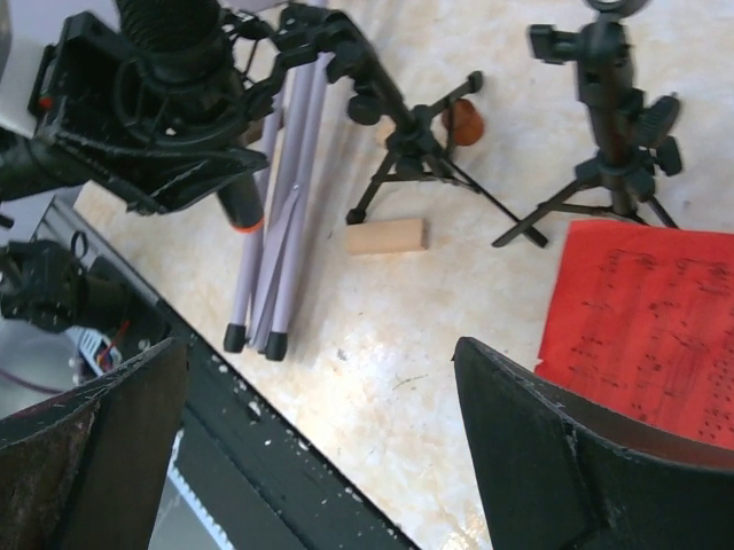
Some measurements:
**If the gripper were lined up over the microphone near x=189, y=75 but meant to reach the small black tripod near x=632, y=126, which way should it shift in the image, left or right?**
right

**In the camera's view, should the gripper head left or right to get from the small black tripod near x=632, y=126 to the microphone near x=189, y=75?**
left

